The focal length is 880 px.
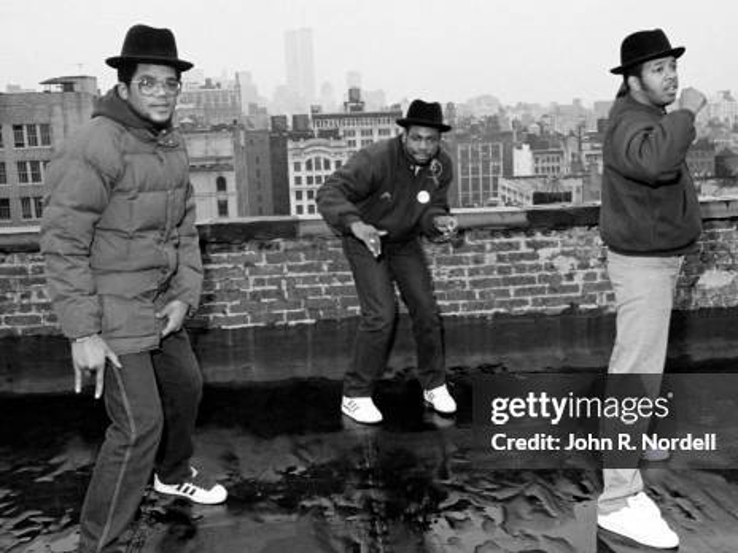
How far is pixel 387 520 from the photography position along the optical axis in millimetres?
3810

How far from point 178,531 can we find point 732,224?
182 inches

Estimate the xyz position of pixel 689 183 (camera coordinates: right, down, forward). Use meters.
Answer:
(1.35, -0.39, 3.70)

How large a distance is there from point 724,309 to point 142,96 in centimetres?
482

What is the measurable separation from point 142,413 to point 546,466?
2136 millimetres

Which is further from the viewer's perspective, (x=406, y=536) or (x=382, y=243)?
(x=382, y=243)

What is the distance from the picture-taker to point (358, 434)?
4891 millimetres

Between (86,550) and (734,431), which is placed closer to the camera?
(86,550)

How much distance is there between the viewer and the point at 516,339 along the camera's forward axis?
6.37 m

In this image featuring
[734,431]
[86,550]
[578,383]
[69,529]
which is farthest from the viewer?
[578,383]

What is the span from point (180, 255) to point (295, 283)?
2.55 metres

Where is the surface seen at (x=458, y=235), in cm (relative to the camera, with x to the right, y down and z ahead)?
(63, -29, 621)

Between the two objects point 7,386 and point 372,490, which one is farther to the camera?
point 7,386

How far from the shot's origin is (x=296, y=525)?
3783 mm

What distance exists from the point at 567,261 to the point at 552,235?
0.22 m

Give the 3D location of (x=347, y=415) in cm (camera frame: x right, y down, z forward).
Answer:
(-13, 82, 516)

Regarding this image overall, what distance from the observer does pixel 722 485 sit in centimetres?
408

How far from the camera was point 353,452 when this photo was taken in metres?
4.64

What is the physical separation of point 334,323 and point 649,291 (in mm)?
2976

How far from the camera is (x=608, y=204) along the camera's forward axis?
3736 mm

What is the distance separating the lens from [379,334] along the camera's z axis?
505 centimetres

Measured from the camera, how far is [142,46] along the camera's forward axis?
3.29 metres

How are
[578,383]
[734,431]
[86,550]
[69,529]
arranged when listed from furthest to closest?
[578,383] → [734,431] → [69,529] → [86,550]
